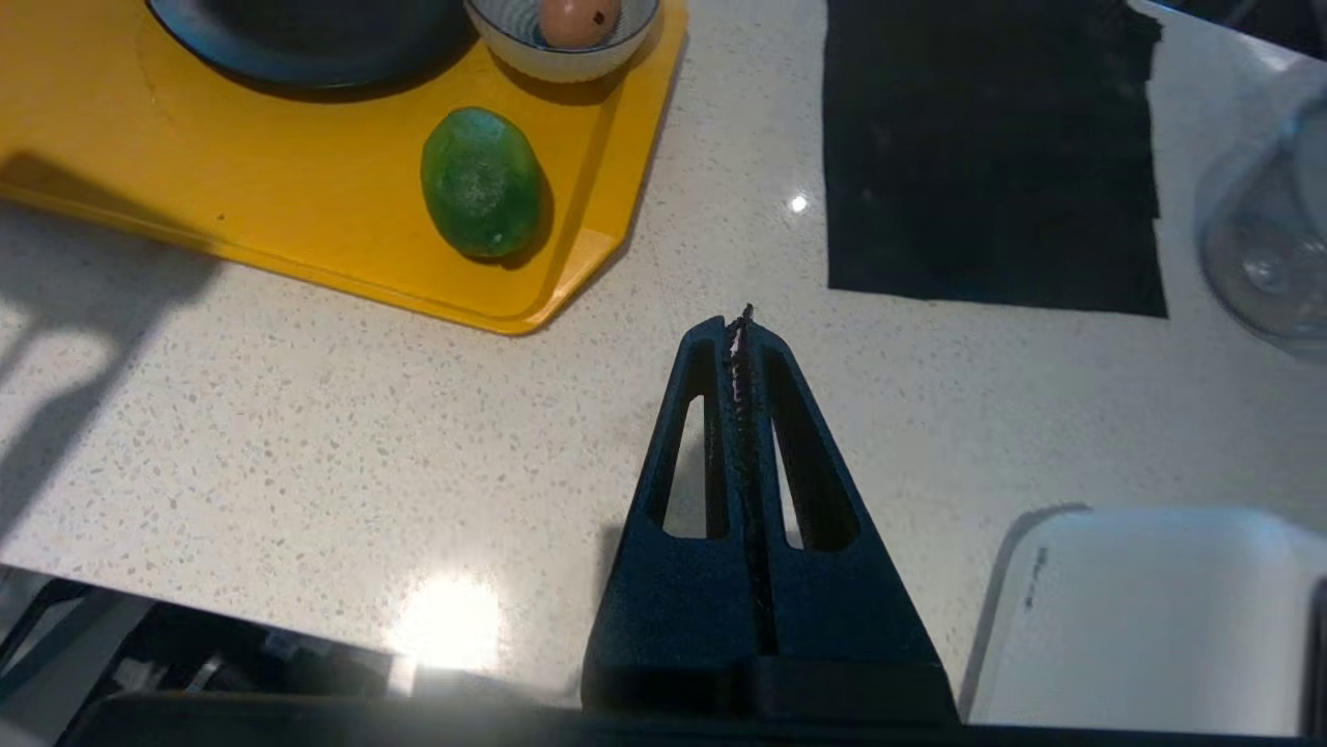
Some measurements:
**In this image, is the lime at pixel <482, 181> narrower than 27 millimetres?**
No

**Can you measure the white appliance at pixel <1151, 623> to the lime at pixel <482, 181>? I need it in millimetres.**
Somewhere around 353 millimetres.

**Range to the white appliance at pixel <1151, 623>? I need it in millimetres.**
263 millimetres.

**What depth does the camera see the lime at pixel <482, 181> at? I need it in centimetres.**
It's about 33.4 centimetres away.

